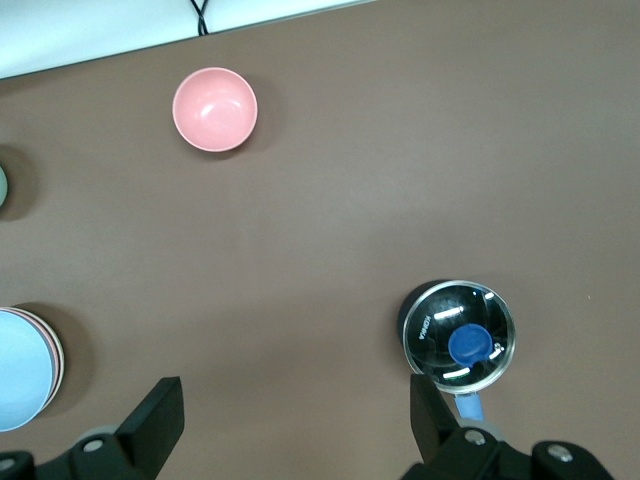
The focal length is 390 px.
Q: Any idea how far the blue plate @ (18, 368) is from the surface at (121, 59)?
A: 56.0cm
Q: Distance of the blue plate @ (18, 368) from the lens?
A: 65.5cm
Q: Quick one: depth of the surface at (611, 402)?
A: 66.1cm
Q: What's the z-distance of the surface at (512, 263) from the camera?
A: 66.2cm
